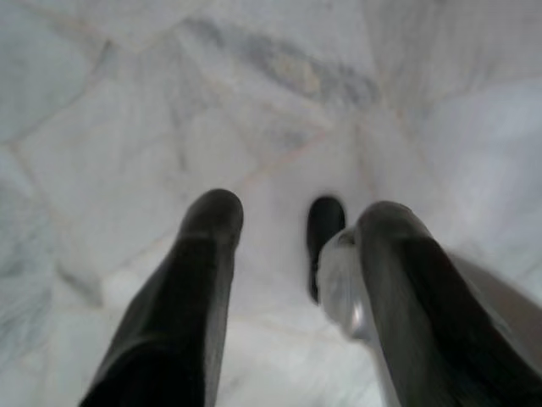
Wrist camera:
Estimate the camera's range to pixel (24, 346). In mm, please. Around 661 mm.
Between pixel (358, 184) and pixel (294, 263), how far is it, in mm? Around 184 mm.
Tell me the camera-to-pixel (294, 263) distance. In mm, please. Around 630 mm.
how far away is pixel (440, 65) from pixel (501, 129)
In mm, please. Around 156 mm.
